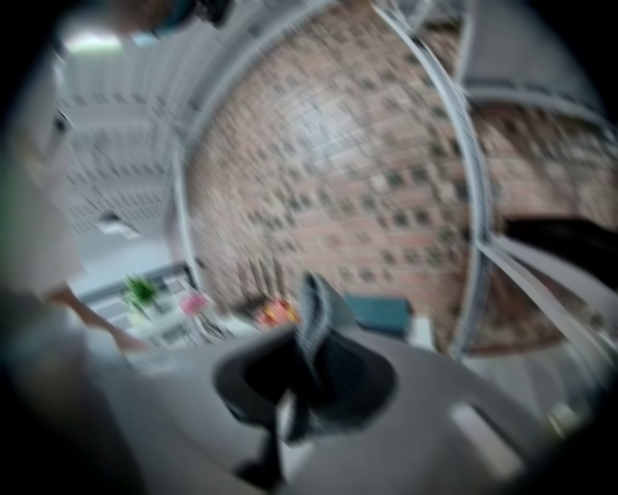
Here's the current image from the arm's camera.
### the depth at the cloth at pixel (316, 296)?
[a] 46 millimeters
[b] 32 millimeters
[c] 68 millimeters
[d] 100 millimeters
d

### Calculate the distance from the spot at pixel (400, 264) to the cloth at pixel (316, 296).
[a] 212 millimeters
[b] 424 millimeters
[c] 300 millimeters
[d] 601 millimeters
b

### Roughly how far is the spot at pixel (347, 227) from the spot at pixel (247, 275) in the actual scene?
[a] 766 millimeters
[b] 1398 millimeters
a

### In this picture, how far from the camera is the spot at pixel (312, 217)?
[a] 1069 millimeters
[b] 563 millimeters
b

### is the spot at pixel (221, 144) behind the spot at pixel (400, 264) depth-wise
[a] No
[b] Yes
b

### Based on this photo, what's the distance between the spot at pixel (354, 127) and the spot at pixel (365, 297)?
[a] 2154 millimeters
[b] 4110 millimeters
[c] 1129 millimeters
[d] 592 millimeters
d

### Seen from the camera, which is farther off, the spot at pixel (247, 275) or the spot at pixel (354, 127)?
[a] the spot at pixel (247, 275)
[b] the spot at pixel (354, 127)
a

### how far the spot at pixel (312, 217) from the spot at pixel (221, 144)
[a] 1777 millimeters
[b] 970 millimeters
b

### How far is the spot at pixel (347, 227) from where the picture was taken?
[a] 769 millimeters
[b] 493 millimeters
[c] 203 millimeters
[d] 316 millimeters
b

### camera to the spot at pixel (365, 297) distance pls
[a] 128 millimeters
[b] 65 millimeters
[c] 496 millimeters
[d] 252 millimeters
c

